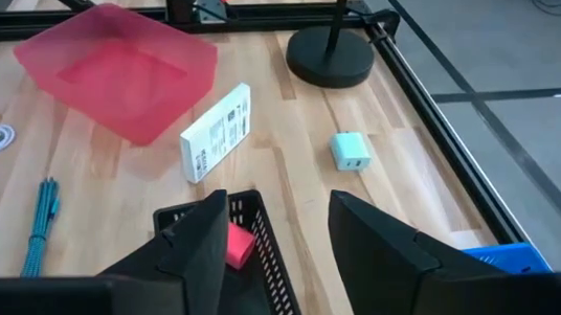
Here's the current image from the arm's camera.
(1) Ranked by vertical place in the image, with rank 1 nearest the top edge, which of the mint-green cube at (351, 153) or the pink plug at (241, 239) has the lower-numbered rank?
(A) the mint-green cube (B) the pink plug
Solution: (A)
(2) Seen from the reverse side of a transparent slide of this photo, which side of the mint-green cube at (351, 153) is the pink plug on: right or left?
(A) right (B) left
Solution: (A)
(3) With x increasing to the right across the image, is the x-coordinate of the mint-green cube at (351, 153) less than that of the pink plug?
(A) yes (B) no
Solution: (B)
